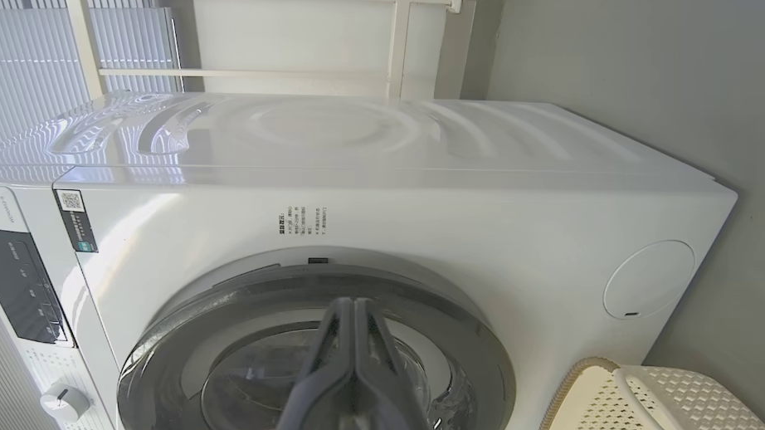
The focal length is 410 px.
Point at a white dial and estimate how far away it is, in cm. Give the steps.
Position in the image: (61, 402)
Edge pixels: (50, 387), (80, 417)
Apparent size = sqrt((80 - 50)^2 + (417 - 387)^2) = 42 px
Actual size ≈ 5.0 cm
Distance from the camera = focal length * actual size / apparent size = 410 * 5.0 / 42 = 48.8 cm
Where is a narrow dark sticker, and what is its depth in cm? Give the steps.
Position in the image: (78, 219)
Edge pixels: (67, 189), (86, 252)
Apparent size = sqrt((86 - 67)^2 + (252 - 189)^2) = 66 px
Actual size ≈ 6.1 cm
Distance from the camera = focal length * actual size / apparent size = 410 * 6.1 / 66 = 37.9 cm
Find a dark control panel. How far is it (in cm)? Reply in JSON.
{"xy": [14, 283], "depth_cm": 40.4}
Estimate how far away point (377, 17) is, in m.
1.004
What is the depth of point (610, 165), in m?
0.428
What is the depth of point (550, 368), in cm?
50.2
